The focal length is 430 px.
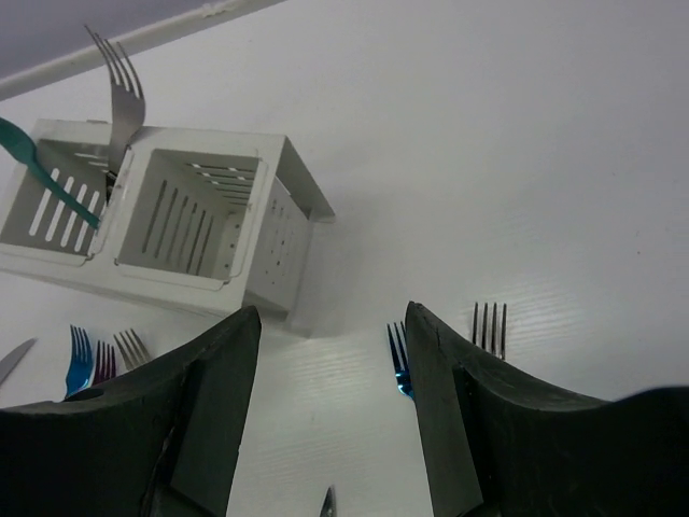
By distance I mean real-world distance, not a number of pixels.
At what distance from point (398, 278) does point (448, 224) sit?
0.194 feet

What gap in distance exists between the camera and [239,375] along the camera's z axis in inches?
4.76

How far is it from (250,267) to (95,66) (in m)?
0.421

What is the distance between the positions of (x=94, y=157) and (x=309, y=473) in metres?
0.275

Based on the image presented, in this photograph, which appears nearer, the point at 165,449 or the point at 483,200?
the point at 165,449

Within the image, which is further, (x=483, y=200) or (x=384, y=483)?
(x=483, y=200)

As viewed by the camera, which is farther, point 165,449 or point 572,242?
point 572,242

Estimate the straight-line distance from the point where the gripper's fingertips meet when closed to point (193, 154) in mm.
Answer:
165

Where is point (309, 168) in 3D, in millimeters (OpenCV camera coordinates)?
(-33, -84, 384)

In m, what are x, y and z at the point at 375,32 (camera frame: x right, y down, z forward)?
(0.028, -0.221, 0.408)

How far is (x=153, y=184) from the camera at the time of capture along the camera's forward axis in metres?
0.265

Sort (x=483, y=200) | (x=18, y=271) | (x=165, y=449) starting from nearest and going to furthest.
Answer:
(x=165, y=449)
(x=18, y=271)
(x=483, y=200)

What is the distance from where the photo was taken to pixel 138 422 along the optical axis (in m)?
0.064

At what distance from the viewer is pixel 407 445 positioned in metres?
0.308

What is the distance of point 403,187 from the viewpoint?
360mm

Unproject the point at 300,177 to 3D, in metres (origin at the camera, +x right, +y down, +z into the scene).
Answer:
(-0.031, -0.057, 0.288)

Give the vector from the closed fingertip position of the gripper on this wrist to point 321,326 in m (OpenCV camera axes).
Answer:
(-0.015, 0.033, 0.194)

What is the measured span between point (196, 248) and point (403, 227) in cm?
16.3

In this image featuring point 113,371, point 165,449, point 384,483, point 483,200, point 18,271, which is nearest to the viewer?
point 165,449

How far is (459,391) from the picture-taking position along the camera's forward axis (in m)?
0.080

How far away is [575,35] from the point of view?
365 mm

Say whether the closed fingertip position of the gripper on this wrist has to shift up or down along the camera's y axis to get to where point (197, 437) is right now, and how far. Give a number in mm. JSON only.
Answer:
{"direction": "down", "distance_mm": 17}

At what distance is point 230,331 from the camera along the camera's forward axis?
116mm

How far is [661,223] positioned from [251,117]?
35.8 cm

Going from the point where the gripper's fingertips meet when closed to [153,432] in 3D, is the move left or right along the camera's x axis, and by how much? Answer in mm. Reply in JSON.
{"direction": "left", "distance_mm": 26}

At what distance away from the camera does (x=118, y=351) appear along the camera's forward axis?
1.231 ft

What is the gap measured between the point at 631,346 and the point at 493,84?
0.776ft
